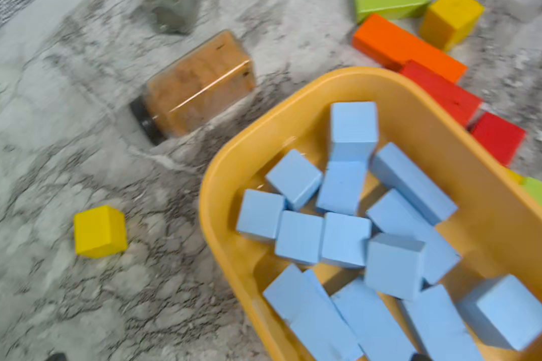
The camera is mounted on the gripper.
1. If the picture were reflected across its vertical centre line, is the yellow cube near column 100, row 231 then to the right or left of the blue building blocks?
Right.
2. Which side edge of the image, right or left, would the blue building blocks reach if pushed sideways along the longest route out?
Left.
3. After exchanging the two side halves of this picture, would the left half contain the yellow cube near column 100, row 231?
No.
